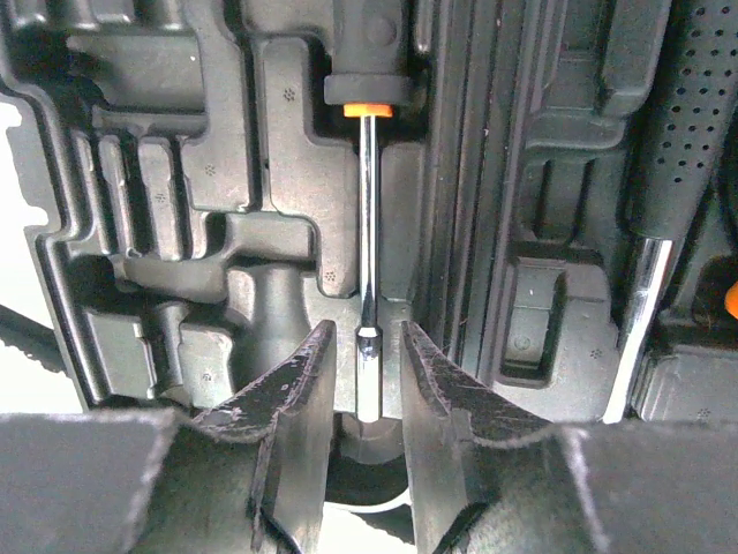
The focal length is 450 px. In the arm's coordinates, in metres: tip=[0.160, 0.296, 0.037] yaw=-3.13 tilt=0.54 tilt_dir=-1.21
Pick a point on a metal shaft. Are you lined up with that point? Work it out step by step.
Metal shaft: pixel (367, 334)
Spot straight below the gripper: (367, 326)
Gap right in the picture ≈ 0.000 m
Gap up in the picture ≈ -0.002 m
Picture right, in the arm's axes = (cos(yaw), sin(yaw)) = (cos(-3.13), sin(-3.13)) = (-1.000, -0.012)
Picture up, in the arm's axes = (-sin(yaw), cos(yaw)) = (0.012, -1.000)
Move = gap right × picture right + gap up × picture up = 0.000 × (-1.000, -0.012) + (-0.002) × (0.012, -1.000) = (0.000, 0.002) m
New position = tip + move = (0.160, 0.296) + (0.000, 0.002) = (0.160, 0.298) m
Length of the move = √(0.000² + 0.002²) = 0.002 m
Lined up (within 0.02 m)? 0.002 < 0.02, so yes
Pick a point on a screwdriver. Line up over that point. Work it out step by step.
Screwdriver: pixel (367, 81)
Spot straight below the gripper: (367, 326)
Gap right in the picture ≈ 0.001 m
Gap up in the picture ≈ 0.076 m
Picture right, in the arm's axes = (cos(yaw), sin(yaw)) = (cos(-3.13), sin(-3.13)) = (-1.000, -0.012)
Picture up, in the arm's axes = (-sin(yaw), cos(yaw)) = (0.012, -1.000)
Move = gap right × picture right + gap up × picture up = 0.001 × (-1.000, -0.012) + 0.076 × (0.012, -1.000) = (0.000, -0.076) m
New position = tip + move = (0.160, 0.296) + (0.000, -0.076) = (0.160, 0.220) m
Length of the move = √(0.000² + (-0.076)²) = 0.076 m
Lined up already (within 0.02 m)? 0.076 ≥ 0.02, so no
